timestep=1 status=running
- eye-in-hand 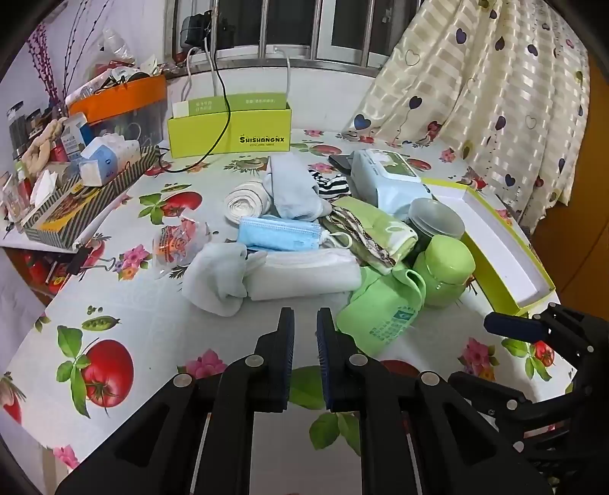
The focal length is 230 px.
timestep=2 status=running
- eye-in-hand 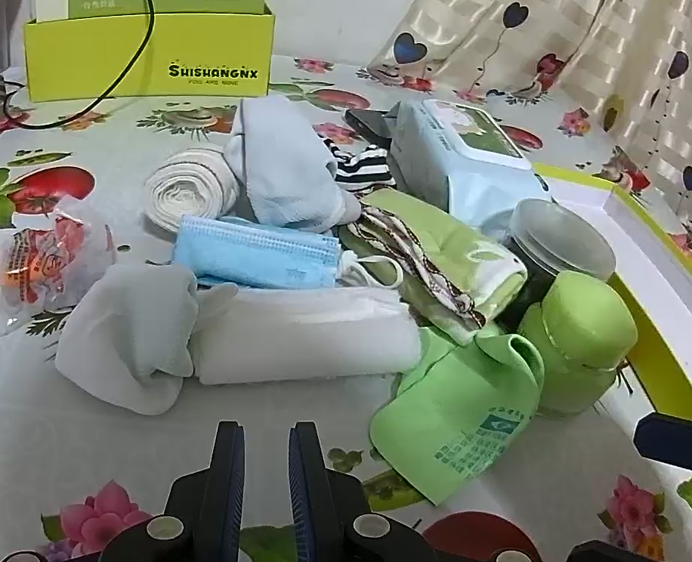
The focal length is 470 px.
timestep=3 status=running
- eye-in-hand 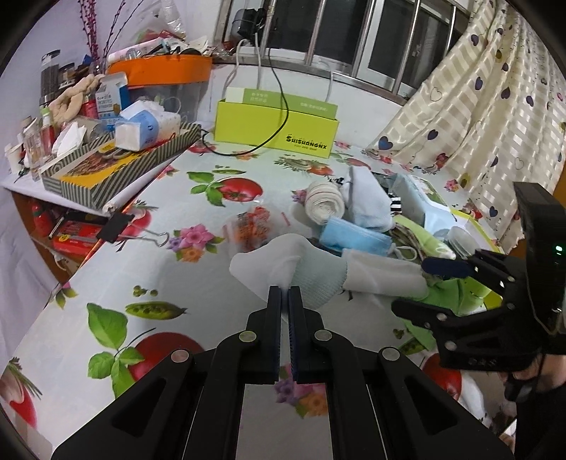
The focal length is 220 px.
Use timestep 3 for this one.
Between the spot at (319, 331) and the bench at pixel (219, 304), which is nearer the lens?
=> the spot at (319, 331)
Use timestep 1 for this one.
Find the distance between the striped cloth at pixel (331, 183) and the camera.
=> 27.8 centimetres
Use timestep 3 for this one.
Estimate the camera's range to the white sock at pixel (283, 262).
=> 12.6 centimetres
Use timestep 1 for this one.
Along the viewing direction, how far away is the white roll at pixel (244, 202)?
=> 24.6 centimetres
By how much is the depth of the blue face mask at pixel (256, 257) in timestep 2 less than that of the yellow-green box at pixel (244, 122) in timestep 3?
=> 19.2 centimetres
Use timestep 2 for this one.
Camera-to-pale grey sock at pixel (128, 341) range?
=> 16.3 centimetres
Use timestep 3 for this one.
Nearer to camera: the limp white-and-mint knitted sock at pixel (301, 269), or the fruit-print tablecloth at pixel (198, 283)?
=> the limp white-and-mint knitted sock
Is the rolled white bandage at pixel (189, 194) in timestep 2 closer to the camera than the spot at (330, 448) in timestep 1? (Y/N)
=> N
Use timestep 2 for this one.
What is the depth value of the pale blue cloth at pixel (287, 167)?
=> 23.8 centimetres
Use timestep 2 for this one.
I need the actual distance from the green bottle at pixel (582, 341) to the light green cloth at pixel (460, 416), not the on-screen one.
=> 6.5 centimetres
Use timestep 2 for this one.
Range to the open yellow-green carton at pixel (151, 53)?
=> 41.3 centimetres
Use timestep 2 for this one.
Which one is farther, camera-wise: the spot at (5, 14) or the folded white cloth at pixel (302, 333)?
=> the spot at (5, 14)
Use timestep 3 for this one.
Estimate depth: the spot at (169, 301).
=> 16.1 centimetres
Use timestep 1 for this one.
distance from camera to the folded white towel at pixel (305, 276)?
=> 20.3 centimetres
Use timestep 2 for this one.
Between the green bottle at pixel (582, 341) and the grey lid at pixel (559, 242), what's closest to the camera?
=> the green bottle
